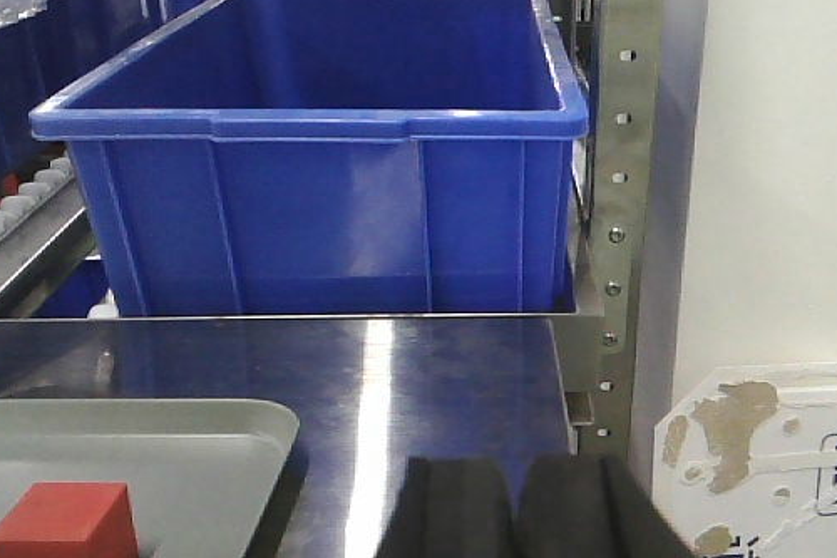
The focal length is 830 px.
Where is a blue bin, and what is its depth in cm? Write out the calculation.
Position in the image: (297, 153)
Edge pixels: (71, 154), (571, 150)
Apparent size = √((571 - 71)² + (154 - 150)²) = 500 px
Real size ≈ 31.6 cm
Distance from the camera = focal length · real size / apparent size = 830 · 31.6 / 500 = 52.5 cm
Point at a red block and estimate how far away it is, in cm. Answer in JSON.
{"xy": [62, 552], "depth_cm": 28.5}
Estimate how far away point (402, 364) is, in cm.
48.7
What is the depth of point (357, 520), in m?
0.36
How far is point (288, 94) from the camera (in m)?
0.94
